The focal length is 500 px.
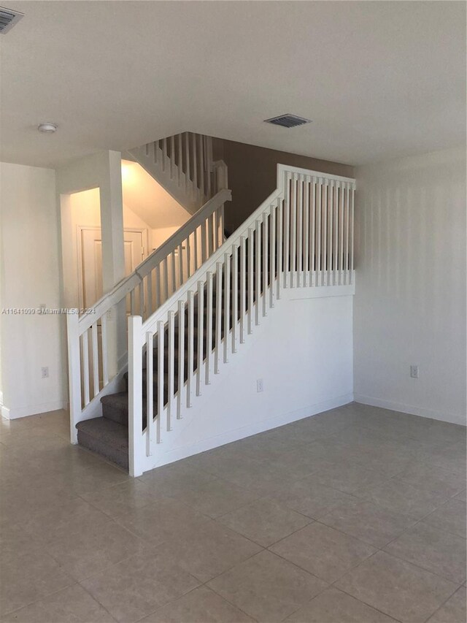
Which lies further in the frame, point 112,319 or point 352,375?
point 352,375

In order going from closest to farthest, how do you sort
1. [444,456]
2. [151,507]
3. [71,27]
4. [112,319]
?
1. [71,27]
2. [151,507]
3. [444,456]
4. [112,319]

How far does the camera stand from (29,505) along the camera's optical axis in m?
3.18

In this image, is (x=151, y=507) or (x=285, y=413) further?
(x=285, y=413)

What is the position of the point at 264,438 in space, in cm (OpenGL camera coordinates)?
(27, -110, -436)

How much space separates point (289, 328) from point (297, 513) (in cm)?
205

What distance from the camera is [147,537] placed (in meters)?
2.75

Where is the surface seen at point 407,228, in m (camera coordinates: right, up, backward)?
(1.72, 0.82, -4.97)

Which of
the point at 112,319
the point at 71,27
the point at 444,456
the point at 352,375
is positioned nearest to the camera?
the point at 71,27

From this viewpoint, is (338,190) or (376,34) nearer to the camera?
(376,34)

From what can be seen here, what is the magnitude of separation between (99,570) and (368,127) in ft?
11.3

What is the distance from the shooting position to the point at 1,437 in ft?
14.7

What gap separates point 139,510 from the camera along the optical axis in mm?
3062

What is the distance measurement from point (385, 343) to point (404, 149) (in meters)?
1.92

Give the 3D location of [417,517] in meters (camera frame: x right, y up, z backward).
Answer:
(1.08, -1.21, -2.96)

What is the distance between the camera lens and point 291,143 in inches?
171

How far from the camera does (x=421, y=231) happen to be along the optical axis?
15.9 feet

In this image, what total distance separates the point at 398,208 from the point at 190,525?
12.0 feet

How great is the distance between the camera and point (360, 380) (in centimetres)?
549

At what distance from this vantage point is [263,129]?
3.89 m

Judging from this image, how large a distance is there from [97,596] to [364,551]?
133 cm

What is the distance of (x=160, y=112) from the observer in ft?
11.2

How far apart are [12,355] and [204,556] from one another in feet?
11.0
